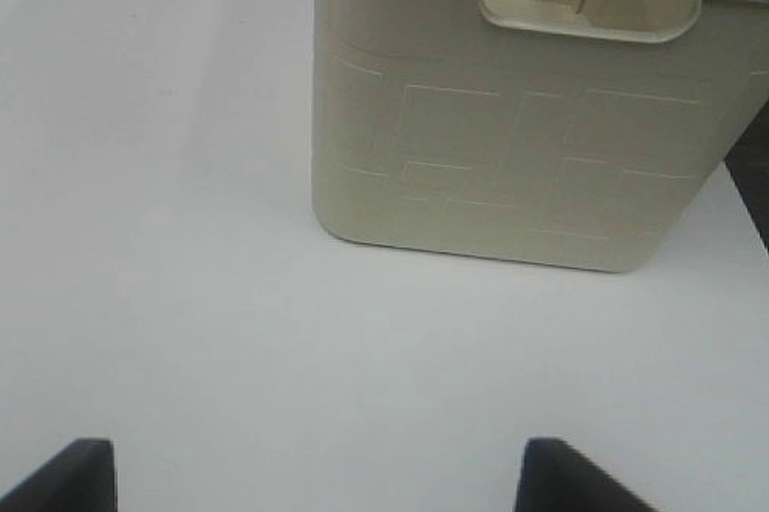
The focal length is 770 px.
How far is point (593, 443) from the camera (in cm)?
40.3
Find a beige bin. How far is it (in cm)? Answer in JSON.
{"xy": [517, 122], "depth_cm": 37.6}
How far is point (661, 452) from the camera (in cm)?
40.2
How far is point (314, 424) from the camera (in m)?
0.40
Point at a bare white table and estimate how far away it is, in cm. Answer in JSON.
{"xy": [132, 260], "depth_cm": 45.8}
